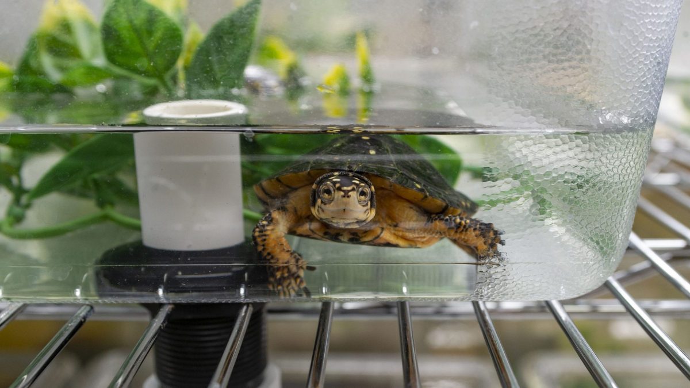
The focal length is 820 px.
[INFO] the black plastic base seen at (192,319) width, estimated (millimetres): 49
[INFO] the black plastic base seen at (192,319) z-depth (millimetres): 215
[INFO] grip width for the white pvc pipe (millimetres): 26
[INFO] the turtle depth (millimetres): 216
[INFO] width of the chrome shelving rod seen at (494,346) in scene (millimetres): 3
